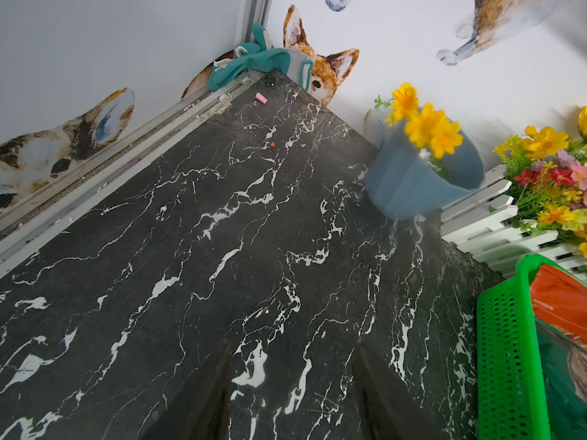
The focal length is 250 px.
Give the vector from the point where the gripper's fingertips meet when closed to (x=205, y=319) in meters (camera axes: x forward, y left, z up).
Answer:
(0.166, 0.094, -0.050)

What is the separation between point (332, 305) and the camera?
0.318m

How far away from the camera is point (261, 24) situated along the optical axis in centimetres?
42.9

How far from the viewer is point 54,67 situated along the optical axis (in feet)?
0.768

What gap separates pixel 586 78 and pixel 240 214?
47.9 cm

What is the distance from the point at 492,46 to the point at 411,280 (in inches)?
12.98

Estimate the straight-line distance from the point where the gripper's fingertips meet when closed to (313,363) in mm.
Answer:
213

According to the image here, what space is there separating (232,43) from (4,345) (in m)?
0.498

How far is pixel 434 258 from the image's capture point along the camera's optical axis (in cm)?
41.7

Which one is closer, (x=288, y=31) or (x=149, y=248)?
(x=149, y=248)

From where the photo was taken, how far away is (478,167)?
0.356 m

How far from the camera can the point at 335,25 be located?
1.336 ft

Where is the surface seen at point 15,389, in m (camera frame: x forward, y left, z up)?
(0.199, 0.219, -0.125)

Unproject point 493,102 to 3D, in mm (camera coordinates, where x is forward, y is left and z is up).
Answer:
(372, -308, 170)

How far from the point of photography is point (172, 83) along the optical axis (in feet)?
1.259

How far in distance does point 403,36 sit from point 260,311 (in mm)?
428

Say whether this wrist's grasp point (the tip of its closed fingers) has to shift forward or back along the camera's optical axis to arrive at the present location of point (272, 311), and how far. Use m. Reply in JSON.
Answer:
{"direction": "forward", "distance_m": 0.193}

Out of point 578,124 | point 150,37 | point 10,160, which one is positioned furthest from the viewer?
point 578,124

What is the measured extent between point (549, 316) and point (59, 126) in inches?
26.47

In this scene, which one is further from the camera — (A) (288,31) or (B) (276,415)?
(A) (288,31)

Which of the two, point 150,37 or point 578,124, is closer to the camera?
point 150,37

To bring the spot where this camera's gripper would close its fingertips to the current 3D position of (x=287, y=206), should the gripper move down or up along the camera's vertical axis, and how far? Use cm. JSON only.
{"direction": "up", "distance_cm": 6.6}

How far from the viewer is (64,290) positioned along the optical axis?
0.762ft

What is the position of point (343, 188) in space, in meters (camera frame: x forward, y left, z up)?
(0.410, -0.083, 0.050)

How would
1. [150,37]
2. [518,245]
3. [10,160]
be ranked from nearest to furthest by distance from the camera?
[10,160]
[150,37]
[518,245]

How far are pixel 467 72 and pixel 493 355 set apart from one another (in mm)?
380

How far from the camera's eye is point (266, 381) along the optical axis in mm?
258
